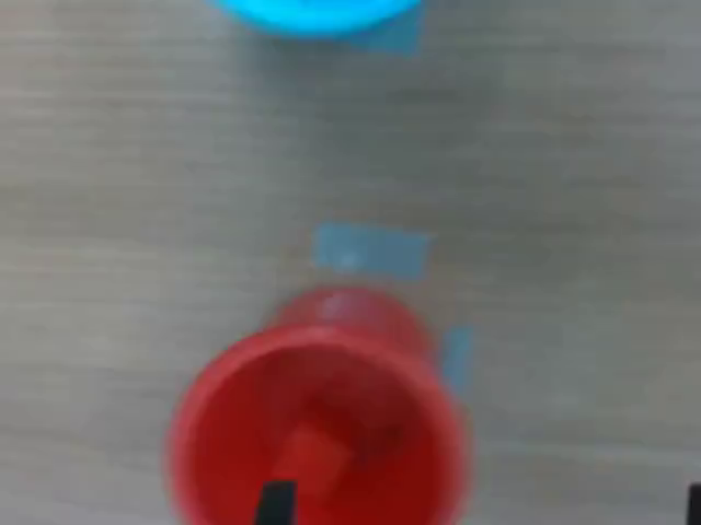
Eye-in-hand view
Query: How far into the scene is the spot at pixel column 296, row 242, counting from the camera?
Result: ~26.9 cm
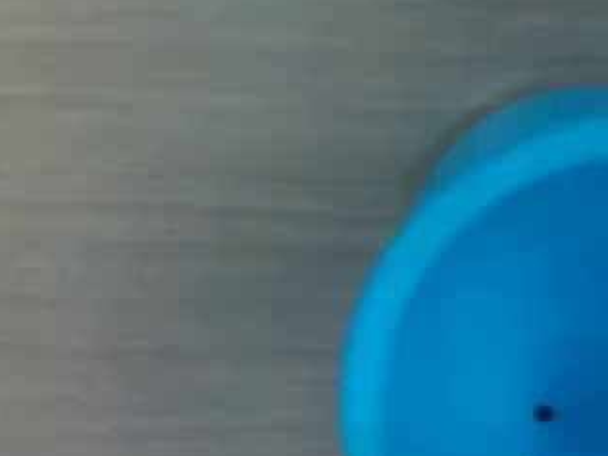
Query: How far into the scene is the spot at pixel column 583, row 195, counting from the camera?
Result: ~24.9 cm
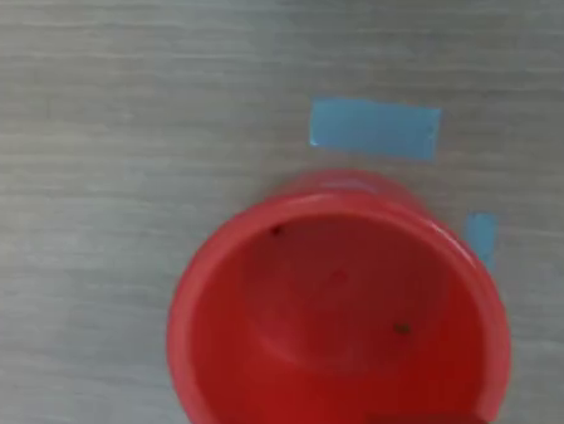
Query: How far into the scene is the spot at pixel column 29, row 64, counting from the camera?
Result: ~27.5 cm
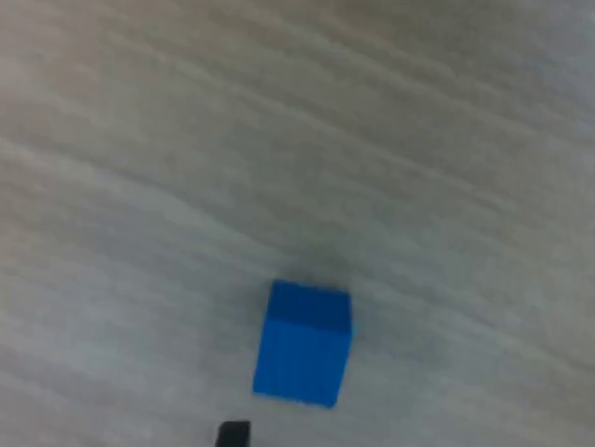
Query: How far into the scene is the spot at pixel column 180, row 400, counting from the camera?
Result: ~20.9 cm
